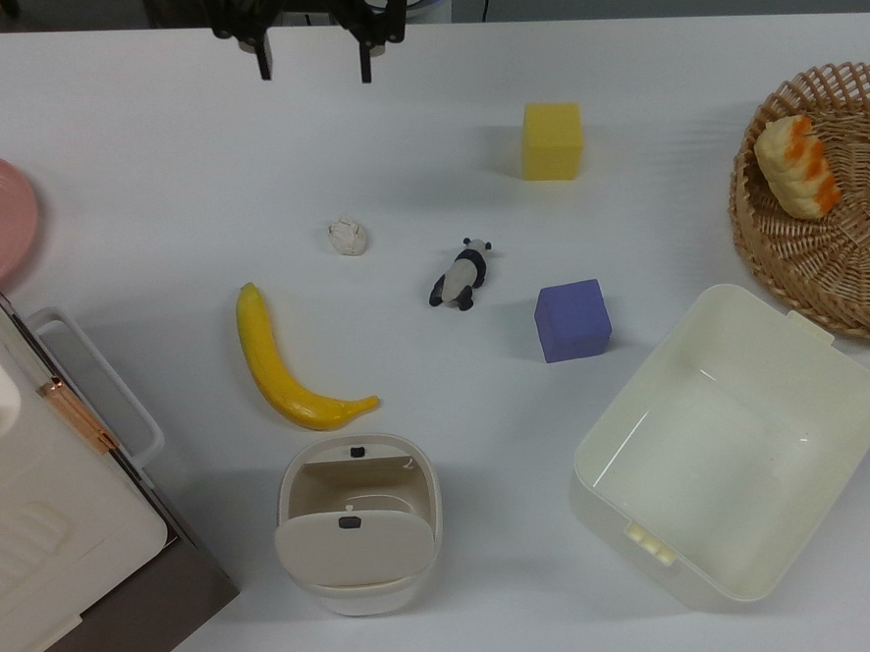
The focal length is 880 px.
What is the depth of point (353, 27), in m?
0.611
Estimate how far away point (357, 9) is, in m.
0.611
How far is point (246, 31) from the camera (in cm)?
61.9
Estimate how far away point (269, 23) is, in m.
0.605
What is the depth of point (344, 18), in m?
0.603
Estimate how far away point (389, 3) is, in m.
0.598
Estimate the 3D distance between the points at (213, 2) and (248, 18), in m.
0.034
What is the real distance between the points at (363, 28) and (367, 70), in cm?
4.2
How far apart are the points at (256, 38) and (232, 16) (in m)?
0.022
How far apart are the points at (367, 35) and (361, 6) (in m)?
0.020
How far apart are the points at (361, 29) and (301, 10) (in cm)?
4.3
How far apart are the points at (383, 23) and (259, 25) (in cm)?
8.7
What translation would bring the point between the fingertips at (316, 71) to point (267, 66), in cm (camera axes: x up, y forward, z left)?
-0.1, -1.3, 3.5
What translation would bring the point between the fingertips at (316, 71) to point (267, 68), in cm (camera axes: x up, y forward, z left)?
-0.2, -1.3, 3.5
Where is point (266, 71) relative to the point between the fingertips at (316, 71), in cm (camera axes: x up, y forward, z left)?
-0.5, -1.5, 3.5
